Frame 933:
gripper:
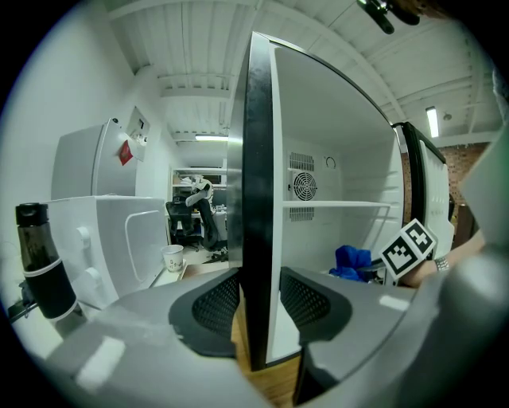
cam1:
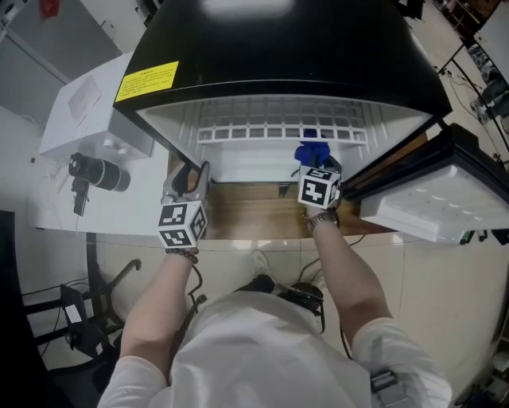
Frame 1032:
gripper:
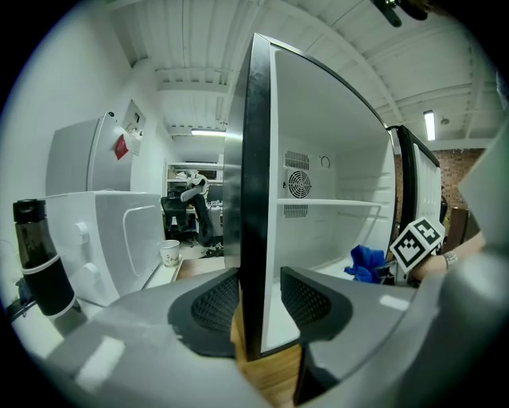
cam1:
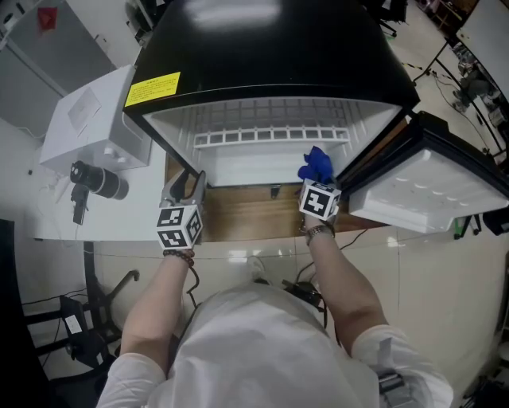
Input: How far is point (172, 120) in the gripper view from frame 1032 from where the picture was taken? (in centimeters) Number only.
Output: 219.5
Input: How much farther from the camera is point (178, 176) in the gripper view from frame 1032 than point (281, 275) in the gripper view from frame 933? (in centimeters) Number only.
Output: 269.8
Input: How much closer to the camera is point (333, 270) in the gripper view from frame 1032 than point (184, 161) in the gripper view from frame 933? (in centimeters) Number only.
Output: 296.0
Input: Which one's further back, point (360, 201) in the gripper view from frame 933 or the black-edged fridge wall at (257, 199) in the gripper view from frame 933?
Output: point (360, 201) in the gripper view from frame 933
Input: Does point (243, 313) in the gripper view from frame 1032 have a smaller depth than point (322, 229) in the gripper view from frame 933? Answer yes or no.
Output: Yes
